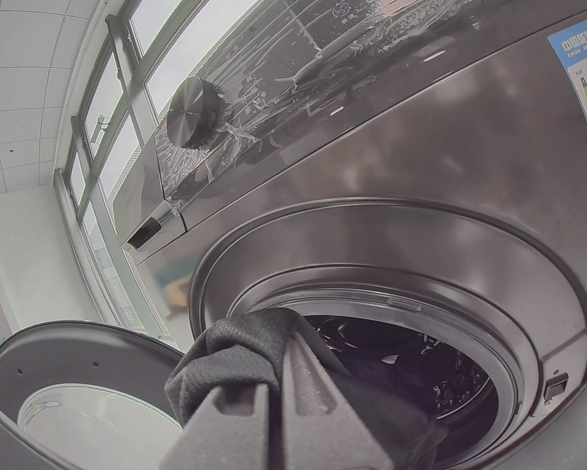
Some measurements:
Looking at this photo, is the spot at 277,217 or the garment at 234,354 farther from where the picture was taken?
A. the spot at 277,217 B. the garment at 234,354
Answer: A
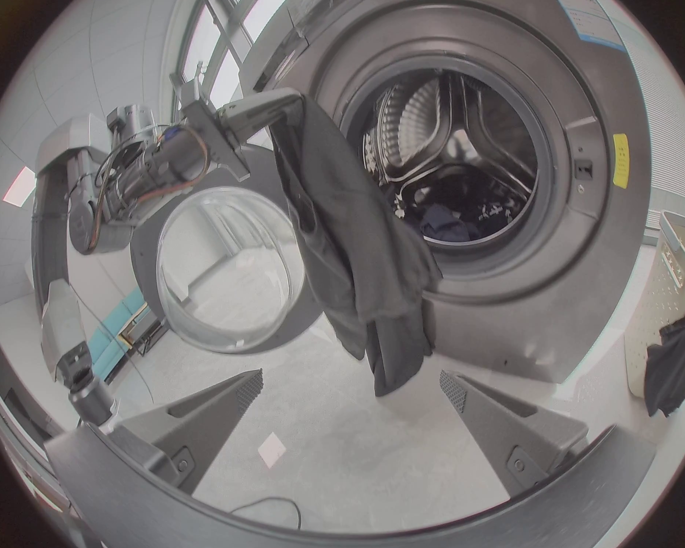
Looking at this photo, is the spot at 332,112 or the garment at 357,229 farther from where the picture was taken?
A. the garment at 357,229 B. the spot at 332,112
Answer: B
